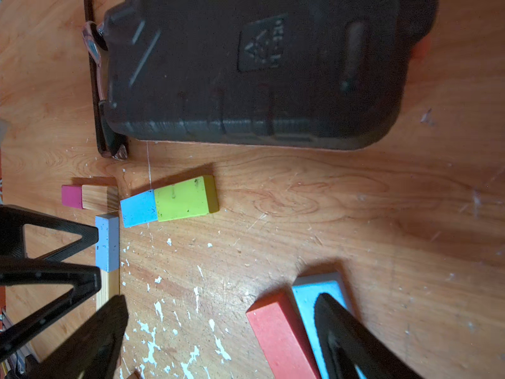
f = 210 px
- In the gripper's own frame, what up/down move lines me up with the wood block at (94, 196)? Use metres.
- 0.044 m down
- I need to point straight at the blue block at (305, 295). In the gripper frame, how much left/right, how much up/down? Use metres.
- 0.051 m right, then 0.028 m down
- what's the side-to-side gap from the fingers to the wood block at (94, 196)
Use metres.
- 0.163 m left
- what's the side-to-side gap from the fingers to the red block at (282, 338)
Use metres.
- 0.039 m right
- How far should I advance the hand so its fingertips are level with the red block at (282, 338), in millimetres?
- approx. 20 mm
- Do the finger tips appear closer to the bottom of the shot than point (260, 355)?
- no
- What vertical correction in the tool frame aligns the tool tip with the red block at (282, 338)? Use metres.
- 0.058 m down
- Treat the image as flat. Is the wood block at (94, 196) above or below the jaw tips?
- above
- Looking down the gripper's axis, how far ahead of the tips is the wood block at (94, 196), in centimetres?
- approx. 16.9 cm
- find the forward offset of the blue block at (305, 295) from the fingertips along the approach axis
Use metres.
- approx. 0.027 m
